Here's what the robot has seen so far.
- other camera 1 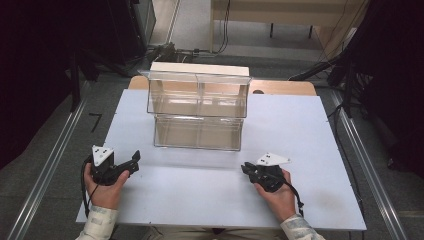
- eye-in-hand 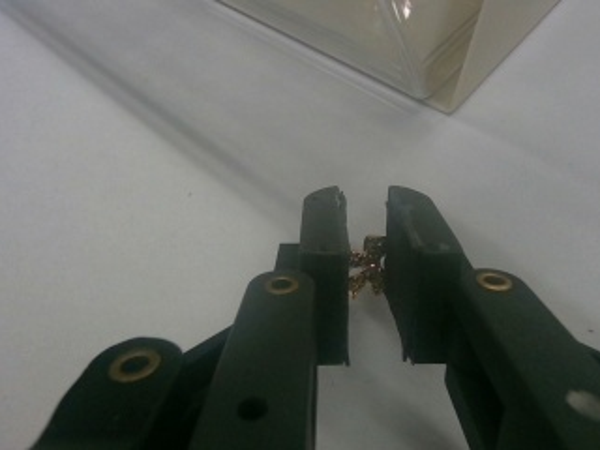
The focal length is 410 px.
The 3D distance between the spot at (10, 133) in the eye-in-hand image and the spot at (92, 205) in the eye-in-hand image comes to 2.3 inches.
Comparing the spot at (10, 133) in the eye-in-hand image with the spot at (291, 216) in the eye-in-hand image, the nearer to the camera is the spot at (291, 216) in the eye-in-hand image.
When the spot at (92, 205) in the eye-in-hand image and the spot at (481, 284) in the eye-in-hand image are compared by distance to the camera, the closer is the spot at (481, 284) in the eye-in-hand image.
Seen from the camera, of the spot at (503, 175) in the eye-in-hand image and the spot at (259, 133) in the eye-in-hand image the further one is the spot at (259, 133) in the eye-in-hand image.
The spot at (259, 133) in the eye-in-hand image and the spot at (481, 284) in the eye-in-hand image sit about 4.2 inches from each other.
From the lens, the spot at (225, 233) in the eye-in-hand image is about 5.3 inches away.
